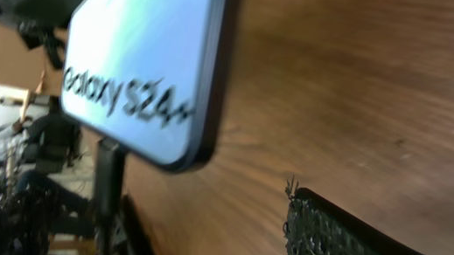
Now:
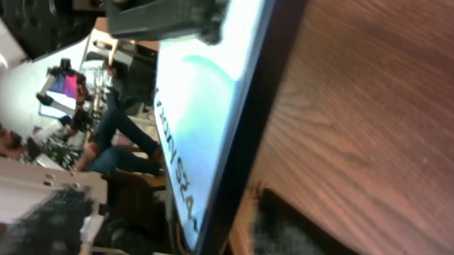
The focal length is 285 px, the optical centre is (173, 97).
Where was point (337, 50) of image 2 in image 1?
[249, 66]
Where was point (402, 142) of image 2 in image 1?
[334, 149]
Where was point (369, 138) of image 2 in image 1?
[301, 151]
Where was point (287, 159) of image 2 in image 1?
[223, 192]
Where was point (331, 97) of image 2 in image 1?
[254, 115]
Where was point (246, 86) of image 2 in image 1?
moved
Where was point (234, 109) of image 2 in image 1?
moved
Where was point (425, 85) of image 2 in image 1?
[339, 86]
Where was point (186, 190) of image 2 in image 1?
moved
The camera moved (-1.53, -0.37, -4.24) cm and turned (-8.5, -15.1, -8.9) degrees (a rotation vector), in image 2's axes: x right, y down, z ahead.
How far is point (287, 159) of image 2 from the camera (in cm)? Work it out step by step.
In image 1: (223, 192)
Lens distortion: small
Without the rotation = (223, 192) rotated by (8.5, 15.1, 8.9) degrees = (289, 165)
Shift in y = 165 - 159 = 6 px, too small to triangulate
Depth by eye ≈ 30.6 cm
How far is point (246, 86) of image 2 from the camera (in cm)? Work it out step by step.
In image 1: it moved, so can't triangulate
Depth by eye ≈ 4.8 cm
